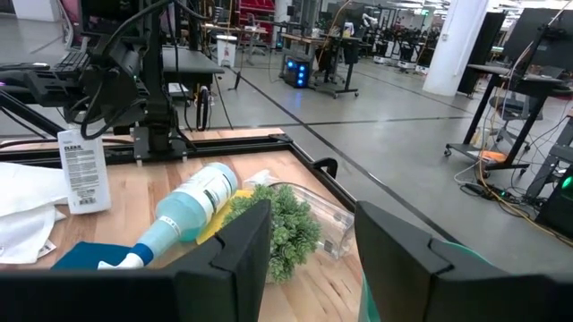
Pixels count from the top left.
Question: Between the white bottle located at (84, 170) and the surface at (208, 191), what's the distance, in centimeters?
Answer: Looks like 22.3 cm.

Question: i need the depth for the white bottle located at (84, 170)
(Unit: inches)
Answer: About 20.3 in.

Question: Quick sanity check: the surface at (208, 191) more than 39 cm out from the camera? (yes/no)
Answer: yes

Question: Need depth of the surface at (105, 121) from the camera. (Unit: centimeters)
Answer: About 41.4 cm.

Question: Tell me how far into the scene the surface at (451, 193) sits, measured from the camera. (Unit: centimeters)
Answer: About 261.0 cm.

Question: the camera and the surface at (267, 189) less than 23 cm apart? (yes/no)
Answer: no

